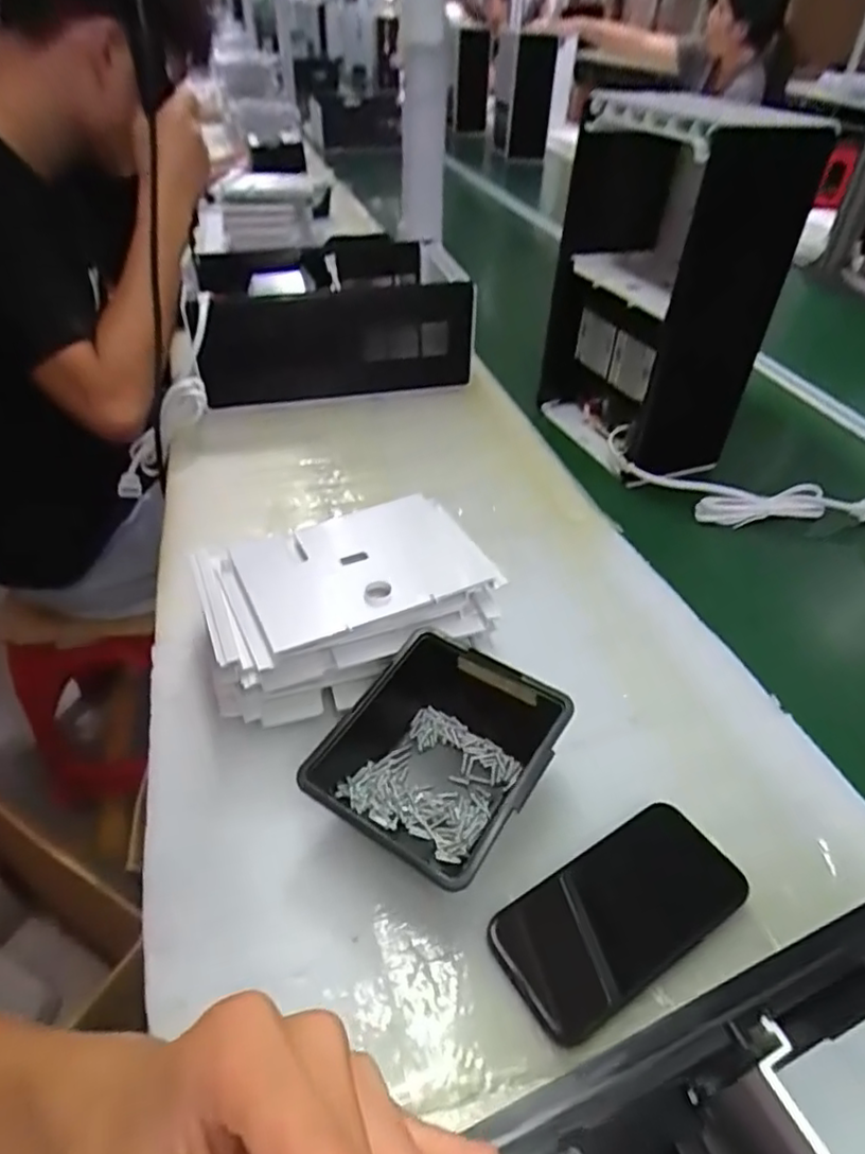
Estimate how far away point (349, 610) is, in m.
0.472
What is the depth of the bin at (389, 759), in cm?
43.1
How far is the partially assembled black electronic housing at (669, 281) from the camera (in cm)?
75.4
